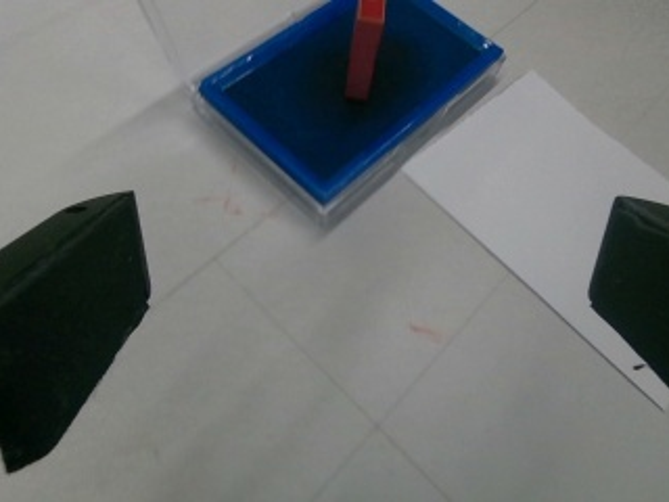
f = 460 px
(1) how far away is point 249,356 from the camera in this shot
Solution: Maybe 0.17 meters.
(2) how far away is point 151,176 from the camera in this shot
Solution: Maybe 0.20 meters.
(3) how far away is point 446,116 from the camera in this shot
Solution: Maybe 0.22 meters.
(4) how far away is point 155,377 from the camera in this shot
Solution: Maybe 0.17 meters.
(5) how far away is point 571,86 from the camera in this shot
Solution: Maybe 0.25 meters.
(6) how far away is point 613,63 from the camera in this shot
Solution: Maybe 0.26 meters.
